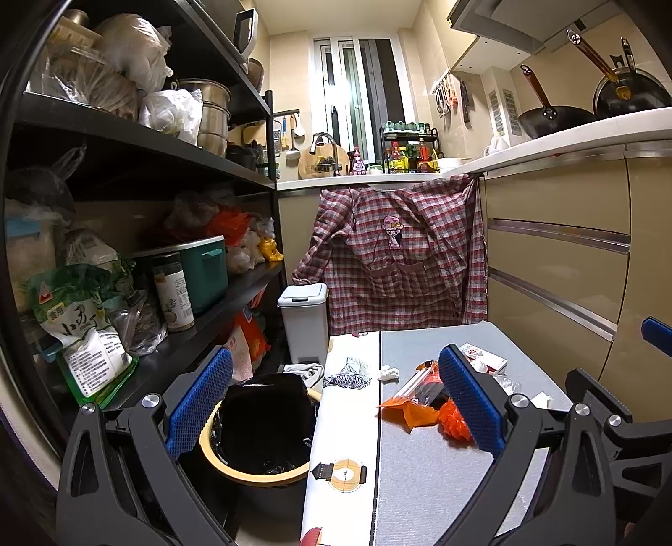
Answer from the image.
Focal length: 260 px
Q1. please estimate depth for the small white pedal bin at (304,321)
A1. 105.7 centimetres

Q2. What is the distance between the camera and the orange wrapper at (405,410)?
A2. 37.9 centimetres

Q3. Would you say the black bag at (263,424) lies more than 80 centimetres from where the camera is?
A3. No

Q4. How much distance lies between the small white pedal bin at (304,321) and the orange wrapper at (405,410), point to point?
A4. 72.3 centimetres

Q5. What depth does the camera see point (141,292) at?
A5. 40.3 centimetres

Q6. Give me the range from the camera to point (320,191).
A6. 119.0 centimetres

